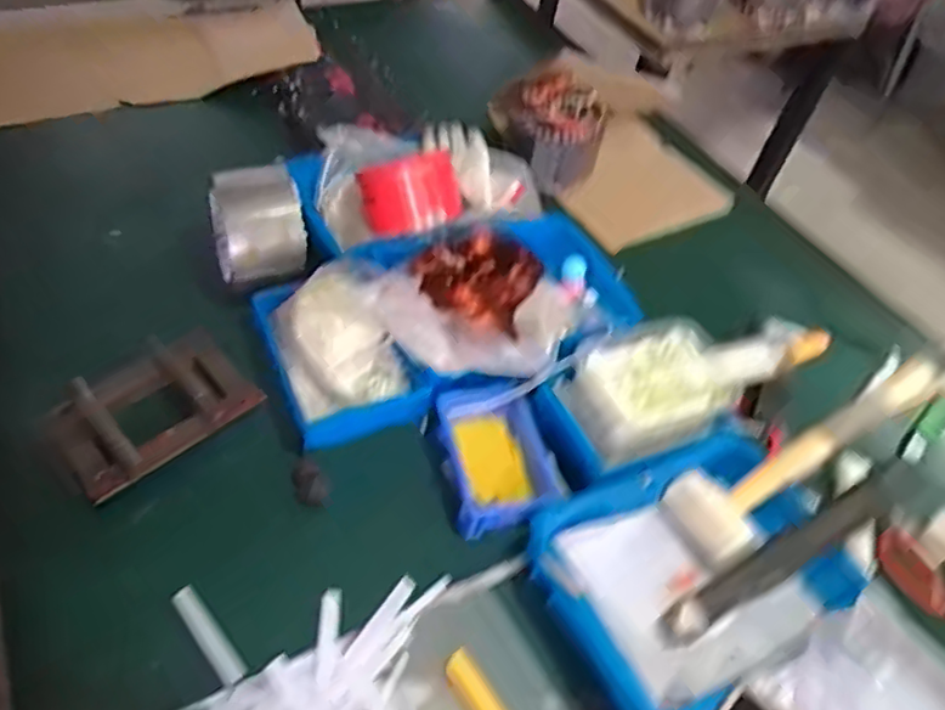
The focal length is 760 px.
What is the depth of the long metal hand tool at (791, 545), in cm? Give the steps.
Edge pixels: (667, 615), (944, 470)
Physical size parallel to the image plane ≈ 29.8 cm
Size in the image = √((944 - 667)² + (615 - 470)²) = 313 px
Depth = focal length · physical size / size in the image = 760 · 29.8 / 313 = 72.4 cm
